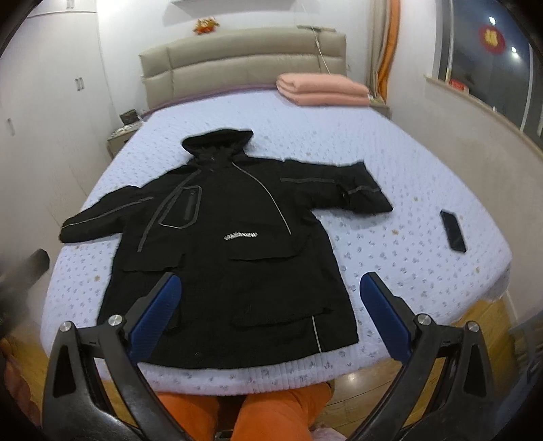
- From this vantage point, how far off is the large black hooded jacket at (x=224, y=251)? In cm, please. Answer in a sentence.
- I'd say 42.7 cm.
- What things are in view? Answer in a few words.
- Bed, black jacket, phone, folded towels, gripper fingers
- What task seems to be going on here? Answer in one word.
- Folding
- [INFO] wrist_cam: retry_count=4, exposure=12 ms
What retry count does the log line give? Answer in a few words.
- 4 retries
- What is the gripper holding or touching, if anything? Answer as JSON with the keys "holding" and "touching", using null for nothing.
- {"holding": null, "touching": null}
